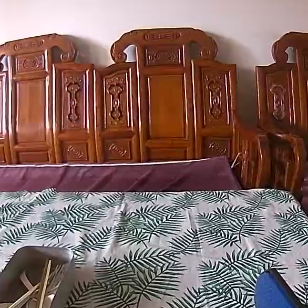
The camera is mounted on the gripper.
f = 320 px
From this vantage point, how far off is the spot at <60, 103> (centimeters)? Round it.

About 161 centimeters from the camera.

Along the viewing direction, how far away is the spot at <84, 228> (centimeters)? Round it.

Maybe 77 centimeters.

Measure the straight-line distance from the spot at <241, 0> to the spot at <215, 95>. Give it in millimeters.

Best guess: 526 millimeters.

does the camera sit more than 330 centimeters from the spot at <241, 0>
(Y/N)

N

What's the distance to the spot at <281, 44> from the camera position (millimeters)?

1490 millimeters from the camera.

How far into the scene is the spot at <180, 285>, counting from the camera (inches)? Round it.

The depth is 22 inches.

